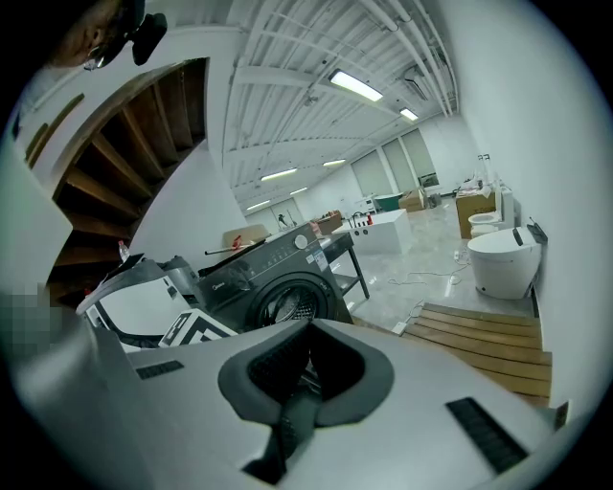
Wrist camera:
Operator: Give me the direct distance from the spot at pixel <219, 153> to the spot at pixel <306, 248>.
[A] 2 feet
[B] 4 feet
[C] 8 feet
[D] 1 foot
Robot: C
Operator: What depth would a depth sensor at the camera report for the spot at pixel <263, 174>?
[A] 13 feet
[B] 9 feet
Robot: A
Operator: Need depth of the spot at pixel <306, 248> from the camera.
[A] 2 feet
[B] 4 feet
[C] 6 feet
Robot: A
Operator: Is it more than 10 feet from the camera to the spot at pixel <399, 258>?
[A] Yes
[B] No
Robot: B
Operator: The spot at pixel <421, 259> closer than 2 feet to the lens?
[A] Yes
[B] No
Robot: B
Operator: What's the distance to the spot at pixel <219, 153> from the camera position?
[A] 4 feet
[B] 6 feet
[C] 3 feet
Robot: B
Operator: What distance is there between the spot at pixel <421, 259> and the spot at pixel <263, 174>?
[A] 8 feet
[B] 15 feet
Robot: B
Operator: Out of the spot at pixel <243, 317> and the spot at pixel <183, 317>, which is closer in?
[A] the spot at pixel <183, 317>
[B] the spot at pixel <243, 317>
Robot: A
